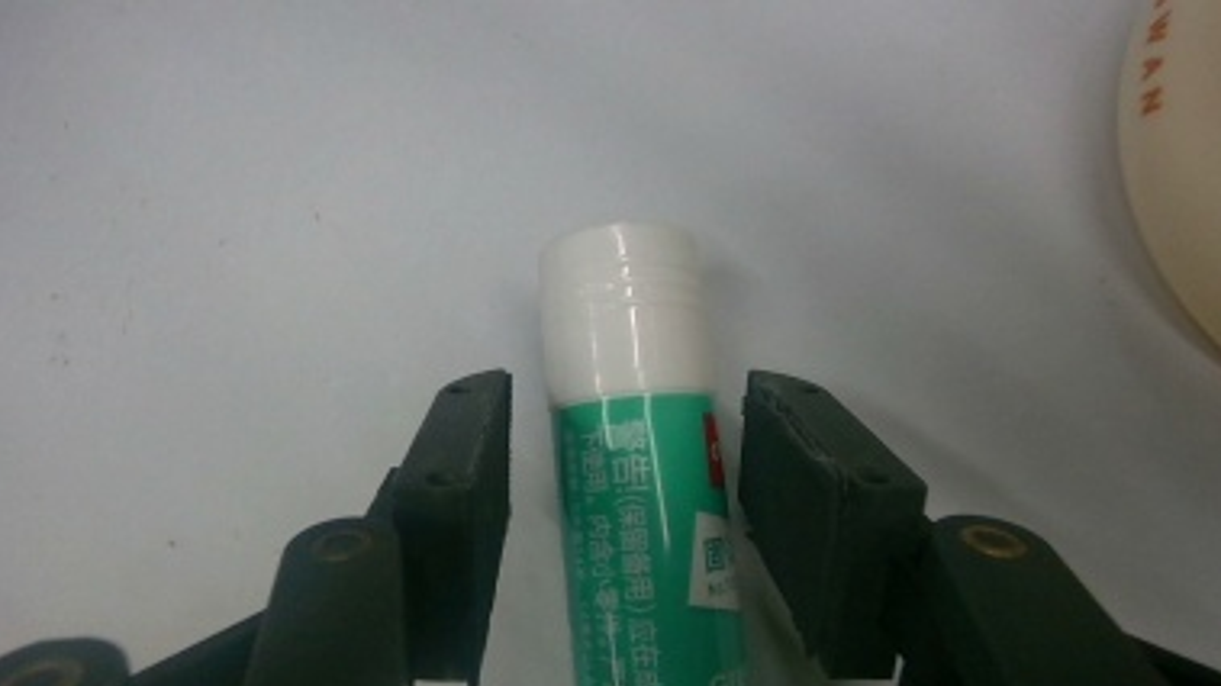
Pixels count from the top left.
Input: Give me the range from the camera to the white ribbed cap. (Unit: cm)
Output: about 9.8 centimeters
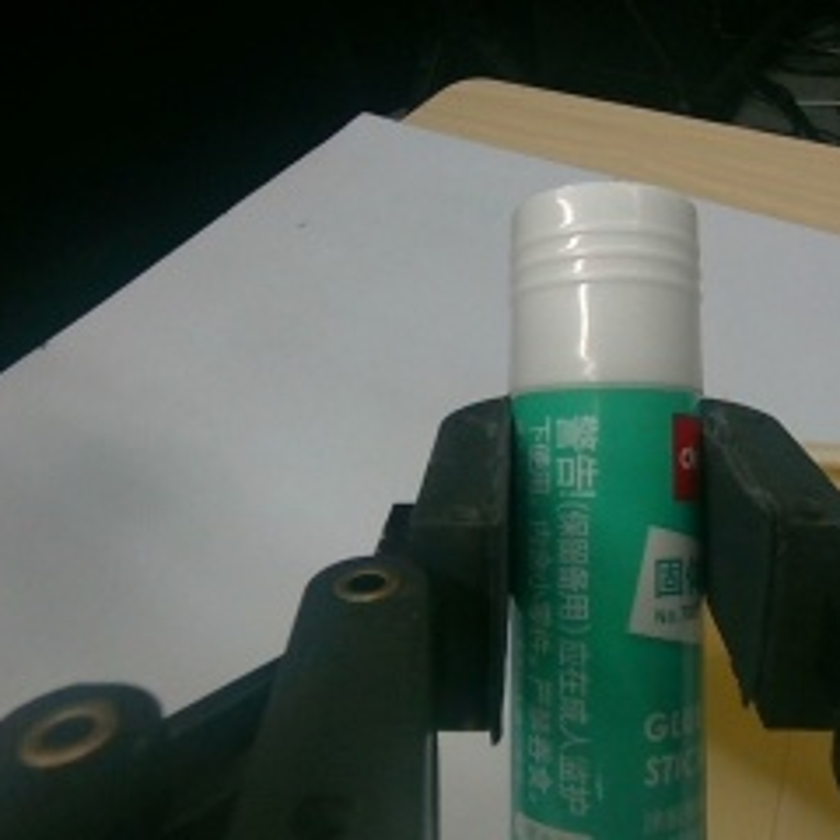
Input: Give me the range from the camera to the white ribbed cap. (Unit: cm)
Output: about 8.0 centimeters
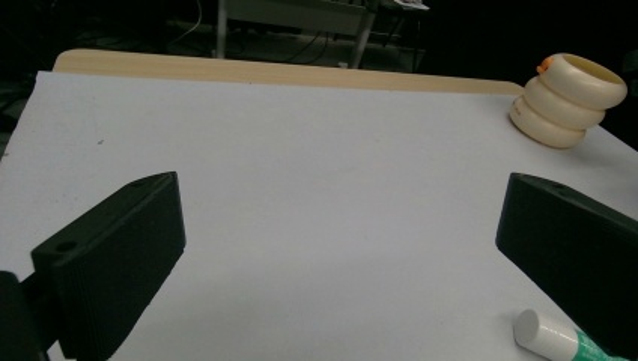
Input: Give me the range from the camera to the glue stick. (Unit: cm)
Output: about 21.4 centimeters
